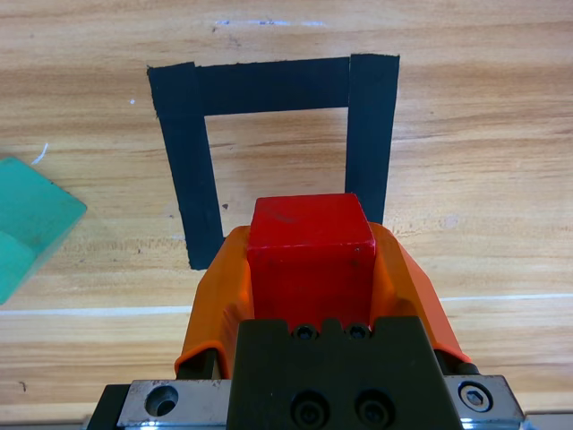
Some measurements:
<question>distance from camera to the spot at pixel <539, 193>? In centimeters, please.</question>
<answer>Looks like 17 cm.</answer>
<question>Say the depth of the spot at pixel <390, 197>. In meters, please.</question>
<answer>It's 0.17 m away.</answer>
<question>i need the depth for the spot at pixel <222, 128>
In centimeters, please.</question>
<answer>Around 16 cm.</answer>
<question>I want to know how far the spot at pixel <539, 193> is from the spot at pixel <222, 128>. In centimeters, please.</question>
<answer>Estimated: 15 cm.</answer>
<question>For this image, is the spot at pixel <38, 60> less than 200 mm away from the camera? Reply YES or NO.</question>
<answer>YES</answer>
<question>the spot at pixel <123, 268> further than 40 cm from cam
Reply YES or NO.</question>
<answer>NO</answer>
